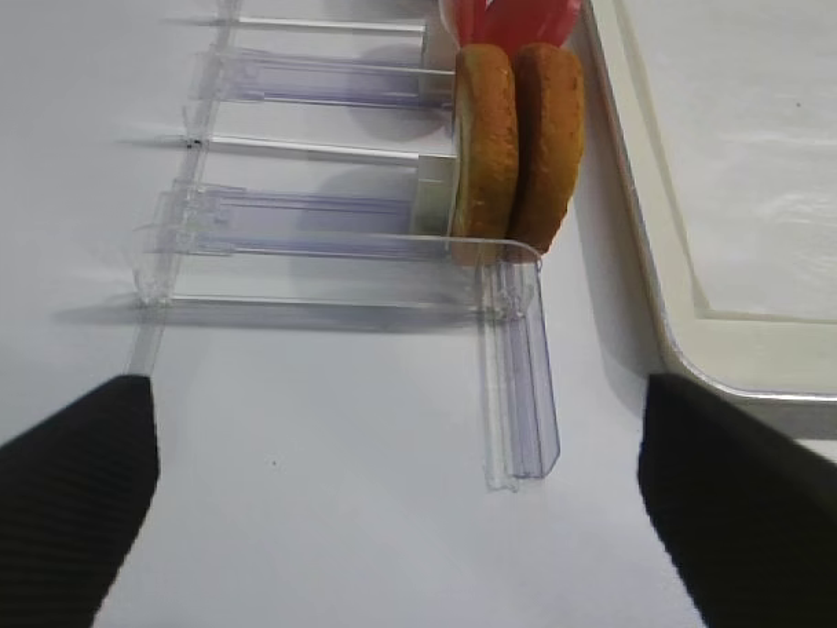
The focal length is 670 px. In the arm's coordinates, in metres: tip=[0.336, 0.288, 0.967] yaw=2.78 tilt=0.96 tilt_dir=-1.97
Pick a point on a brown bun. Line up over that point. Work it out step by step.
Brown bun: at (551, 108)
Going straight down, the gripper lands at: (378, 578)
Offset right in the image: about 0.063 m
Offset up in the image: about 0.151 m
Image right, in the arm's axes = (cos(yaw), sin(yaw)) = (cos(2.78), sin(2.78)) = (-0.935, 0.354)
Image up, in the arm's axes = (-sin(yaw), cos(yaw)) = (-0.354, -0.935)
Move = offset right * image right + offset up * image up = 0.063 * (-0.935, 0.354) + 0.151 * (-0.354, -0.935) = (-0.112, -0.119) m
Goal = tip + move = (0.336, 0.288) + (-0.112, -0.119) = (0.224, 0.169) m
Distance to move = sqrt((-0.112)^2 + (-0.119)^2) = 0.163 m
Lined up before moving (within 0.02 m)? 0.163 >= 0.02, so no
